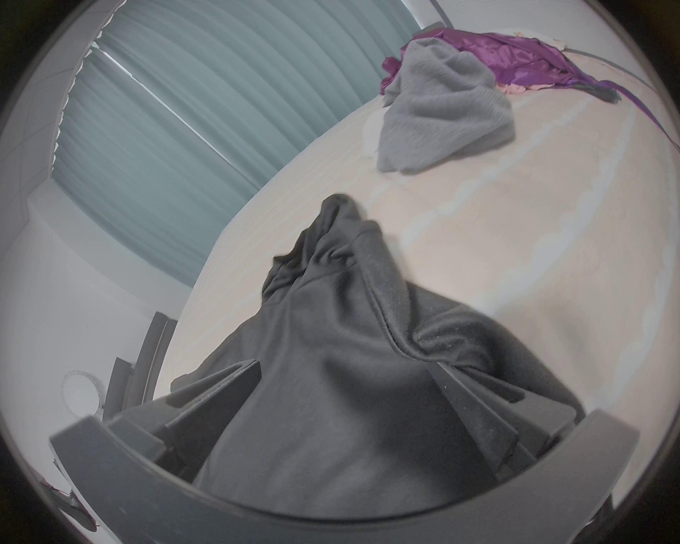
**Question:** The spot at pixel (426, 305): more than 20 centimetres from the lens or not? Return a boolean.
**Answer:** False

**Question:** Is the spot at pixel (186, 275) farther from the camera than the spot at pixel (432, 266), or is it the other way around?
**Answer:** In this photo, of the spot at pixel (186, 275) and the spot at pixel (432, 266), the more distant one is the spot at pixel (186, 275).

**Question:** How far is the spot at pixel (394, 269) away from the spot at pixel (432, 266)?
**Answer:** Measured point to point, the spot at pixel (394, 269) and the spot at pixel (432, 266) are 2.7 centimetres apart.

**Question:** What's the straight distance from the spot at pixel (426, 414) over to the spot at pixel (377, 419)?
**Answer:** The straight-line distance between the spot at pixel (426, 414) and the spot at pixel (377, 419) is 2.5 centimetres.

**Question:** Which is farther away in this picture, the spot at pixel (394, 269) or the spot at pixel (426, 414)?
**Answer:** Of the spot at pixel (394, 269) and the spot at pixel (426, 414), the camera is farther from the spot at pixel (394, 269).

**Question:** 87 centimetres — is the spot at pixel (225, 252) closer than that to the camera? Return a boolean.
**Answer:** True

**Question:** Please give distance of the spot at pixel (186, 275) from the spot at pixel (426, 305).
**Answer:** The segment joining the spot at pixel (186, 275) and the spot at pixel (426, 305) has a length of 252.9 centimetres.

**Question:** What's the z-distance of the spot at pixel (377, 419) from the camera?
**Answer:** The estimated depth of the spot at pixel (377, 419) from the camera is 7.7 centimetres.

